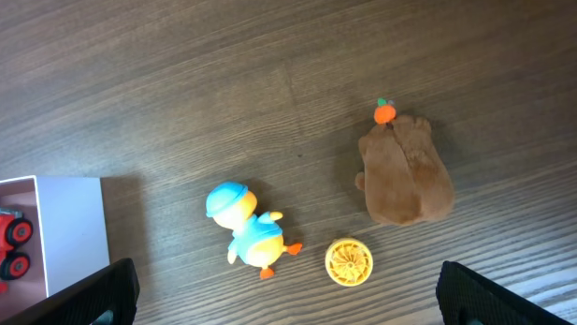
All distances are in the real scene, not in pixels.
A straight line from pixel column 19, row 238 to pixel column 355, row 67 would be 18.4 inches long.
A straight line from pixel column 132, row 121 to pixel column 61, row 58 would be 5.5 inches long.
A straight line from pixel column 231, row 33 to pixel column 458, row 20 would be 11.0 inches long.
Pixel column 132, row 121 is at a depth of 15.5 inches.
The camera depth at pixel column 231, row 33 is 15.3 inches.
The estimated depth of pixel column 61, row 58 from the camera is 16.1 inches.
